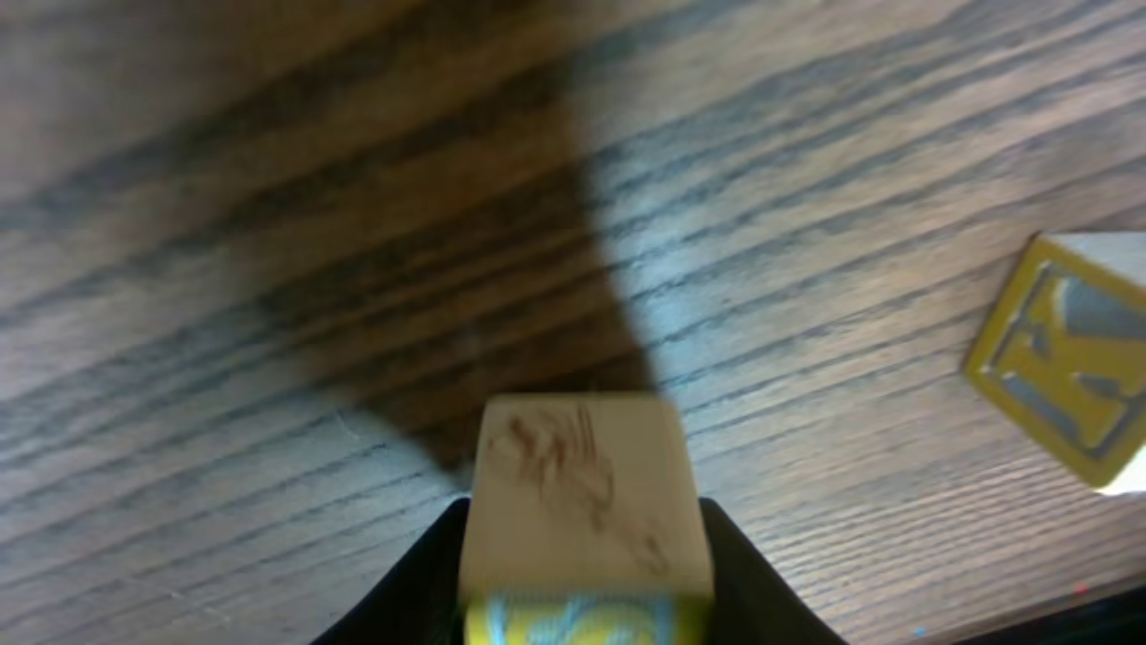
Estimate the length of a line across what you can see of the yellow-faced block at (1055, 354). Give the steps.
Real size ≈ 3.5 cm
Opposite edges: (1055, 233), (1055, 455)
Size in the image = 455 - 233 = 222 px
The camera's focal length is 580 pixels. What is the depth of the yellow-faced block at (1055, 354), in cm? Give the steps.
Depth = focal length · real size / size in the image = 580 · 3.5 / 222 = 9.1 cm
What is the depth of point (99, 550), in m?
0.095
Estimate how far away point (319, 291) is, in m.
0.077
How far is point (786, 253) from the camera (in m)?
0.087
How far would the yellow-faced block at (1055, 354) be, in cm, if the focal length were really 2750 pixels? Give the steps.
Depth = focal length · real size / size in the image = 2750 · 3.5 / 222 = 43.4 cm
